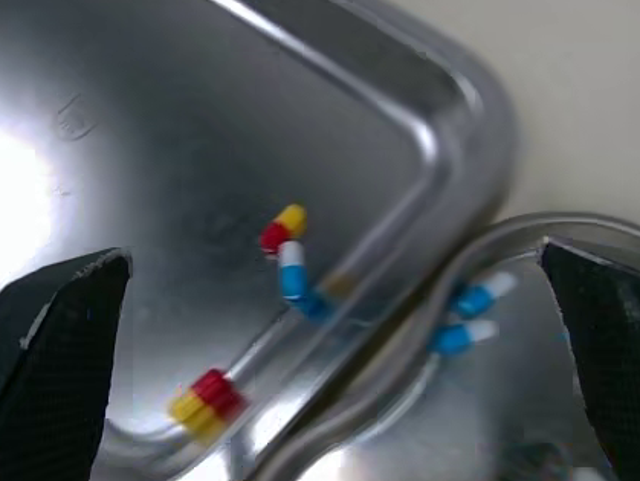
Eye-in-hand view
Is the gap between the camera and the red-yellow capsule near (283, 228) smaller than 50 centimetres?
yes

Tell me how far into the scene the surface at (469, 403) sits, measured from the camera. Reply in plain English.
Depth: 18.8 centimetres.

Can you tell how far the surface at (158, 109) is from the camera? Reply in plain English.
That's 24.6 centimetres.

What is the distance between the red-yellow capsule near (283, 228) and the surface at (158, 109), measured point to point? Reply in plain English.
Straight line: 8.2 centimetres.

What's the range from the camera to the surface at (145, 77)? Reply in plain English.
25.4 centimetres or so.

From where the camera stands, is the surface at (194, 58) or the surface at (472, 161) closer? Reply in plain English.
Looks like the surface at (472, 161).

If I drew a straight line from the surface at (639, 269) to the surface at (469, 403), how long would it be? Reply in plain English.
They're about 11.7 centimetres apart.

